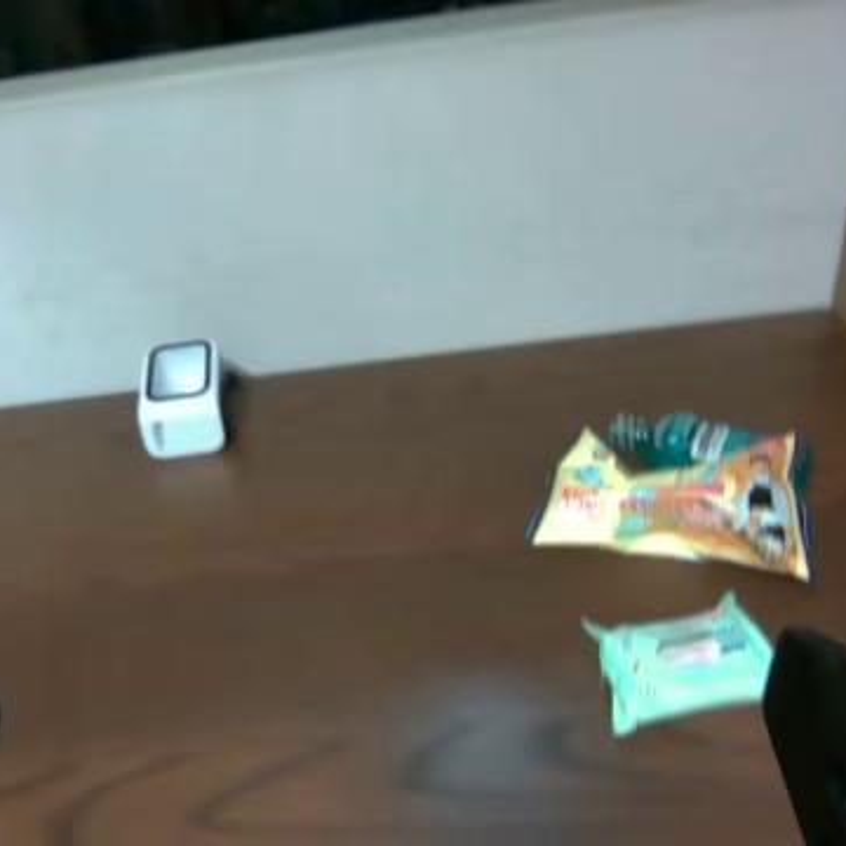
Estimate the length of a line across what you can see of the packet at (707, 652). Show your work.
True size ≈ 11.6 cm
Opposite edges: (604, 678), (764, 638)
Size in the image = √((764 − 604)² + (678 − 638)²) = 165 px
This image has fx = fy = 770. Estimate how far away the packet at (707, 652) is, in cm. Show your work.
Distance = focal length × true size / size in the image = 770 × 11.6 / 165 = 54.1 cm
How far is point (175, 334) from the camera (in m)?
0.937
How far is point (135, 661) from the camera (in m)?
0.613
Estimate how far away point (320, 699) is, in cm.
56.3
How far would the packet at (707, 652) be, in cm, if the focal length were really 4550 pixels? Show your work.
Distance = focal length × true size / size in the image = 4550 × 11.6 / 165 = 319.9 cm
